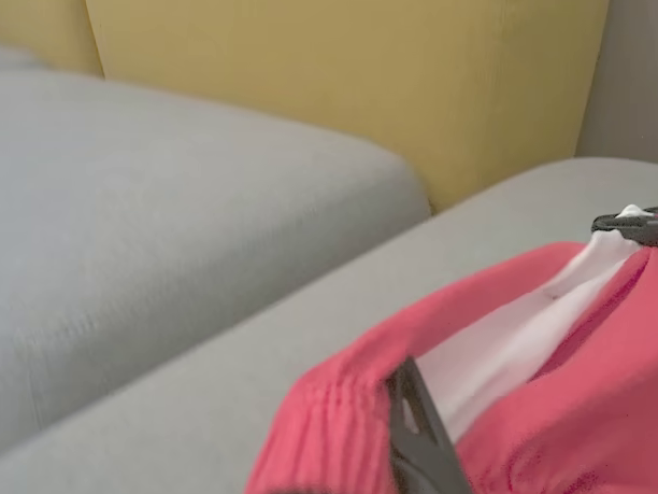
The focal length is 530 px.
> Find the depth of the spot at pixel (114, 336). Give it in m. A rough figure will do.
0.43 metres
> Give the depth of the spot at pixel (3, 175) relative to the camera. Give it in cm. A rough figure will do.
62 centimetres
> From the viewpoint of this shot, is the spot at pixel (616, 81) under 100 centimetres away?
yes
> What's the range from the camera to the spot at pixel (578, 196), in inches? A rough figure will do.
20 inches
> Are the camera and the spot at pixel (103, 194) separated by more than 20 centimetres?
yes
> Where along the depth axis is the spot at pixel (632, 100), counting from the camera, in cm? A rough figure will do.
83 centimetres
